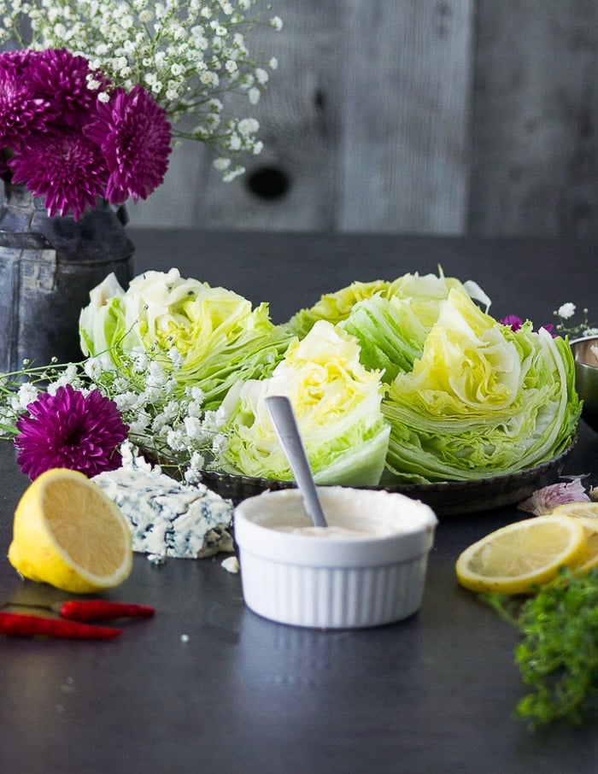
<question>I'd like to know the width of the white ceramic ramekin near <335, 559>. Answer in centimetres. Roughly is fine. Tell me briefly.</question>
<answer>The physical width of the white ceramic ramekin near <335, 559> comes out to 8 cm.</answer>
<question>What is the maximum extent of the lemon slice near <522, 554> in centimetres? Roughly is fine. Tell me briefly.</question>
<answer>The true length of the lemon slice near <522, 554>, not its pixel size, is 6 cm.</answer>
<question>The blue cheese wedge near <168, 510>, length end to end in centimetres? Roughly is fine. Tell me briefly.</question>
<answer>From one end to the other, the blue cheese wedge near <168, 510> is roughly 7 cm.</answer>
